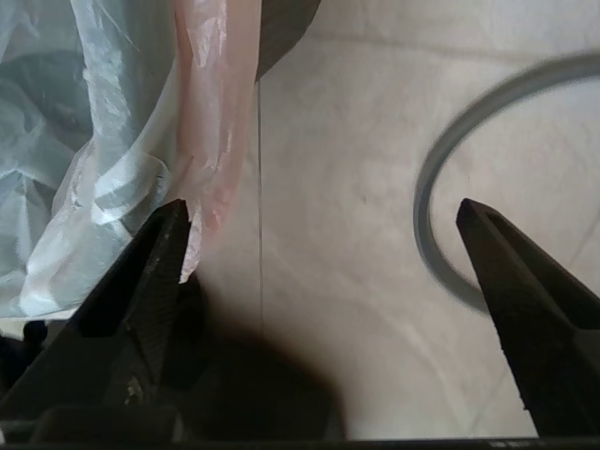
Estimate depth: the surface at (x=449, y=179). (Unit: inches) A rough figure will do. 14
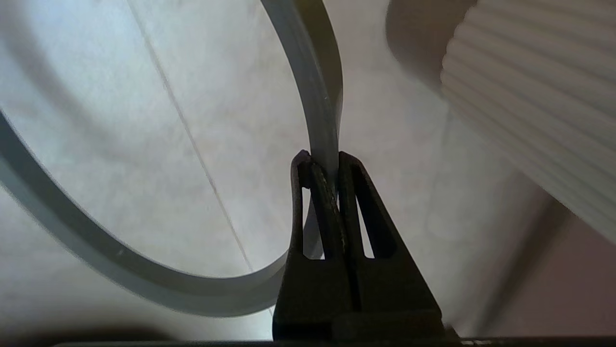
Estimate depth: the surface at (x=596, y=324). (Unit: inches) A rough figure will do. 23
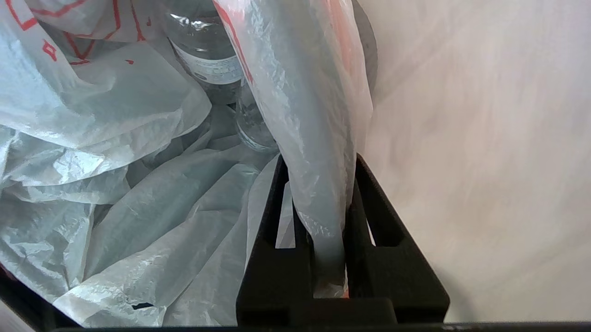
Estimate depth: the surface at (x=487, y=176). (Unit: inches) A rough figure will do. 15
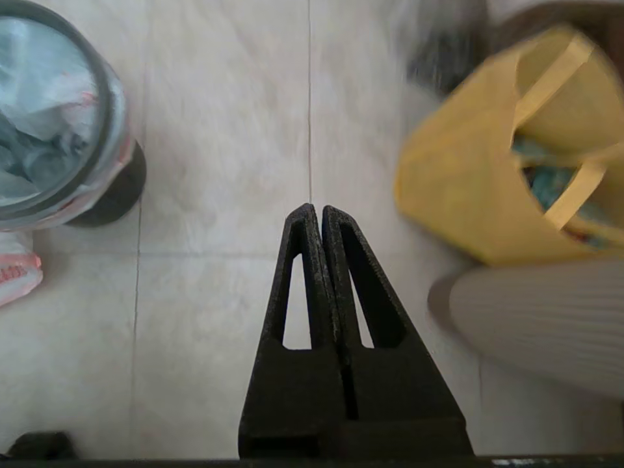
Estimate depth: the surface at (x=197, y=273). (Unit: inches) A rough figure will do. 29
